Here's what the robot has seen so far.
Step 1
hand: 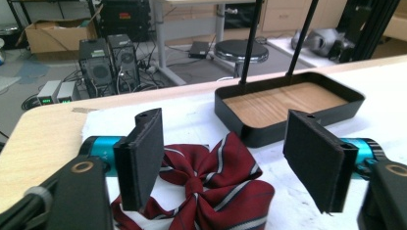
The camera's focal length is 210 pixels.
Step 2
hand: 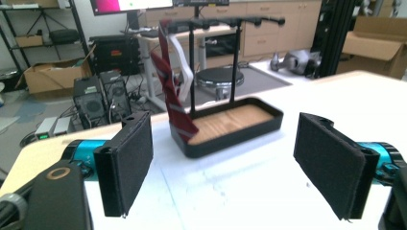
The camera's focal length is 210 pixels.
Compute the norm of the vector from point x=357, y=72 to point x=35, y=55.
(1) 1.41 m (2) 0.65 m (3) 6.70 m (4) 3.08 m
4
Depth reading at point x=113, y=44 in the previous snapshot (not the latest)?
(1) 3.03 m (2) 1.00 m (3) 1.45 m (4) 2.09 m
3
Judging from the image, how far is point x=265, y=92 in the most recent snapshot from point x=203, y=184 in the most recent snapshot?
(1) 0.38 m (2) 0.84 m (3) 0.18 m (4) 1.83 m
1
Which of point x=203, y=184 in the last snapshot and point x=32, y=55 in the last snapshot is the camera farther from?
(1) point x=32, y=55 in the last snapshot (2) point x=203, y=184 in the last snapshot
1
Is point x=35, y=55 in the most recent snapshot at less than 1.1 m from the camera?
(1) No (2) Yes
1
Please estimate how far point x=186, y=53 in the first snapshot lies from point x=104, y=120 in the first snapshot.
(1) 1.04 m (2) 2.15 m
2
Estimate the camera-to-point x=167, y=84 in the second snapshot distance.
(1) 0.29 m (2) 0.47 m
1
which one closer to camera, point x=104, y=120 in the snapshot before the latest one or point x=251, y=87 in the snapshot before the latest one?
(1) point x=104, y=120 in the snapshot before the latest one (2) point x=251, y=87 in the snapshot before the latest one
1
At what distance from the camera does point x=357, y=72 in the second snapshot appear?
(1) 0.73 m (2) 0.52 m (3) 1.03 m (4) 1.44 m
1
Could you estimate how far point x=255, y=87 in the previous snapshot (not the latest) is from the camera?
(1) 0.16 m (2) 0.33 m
2
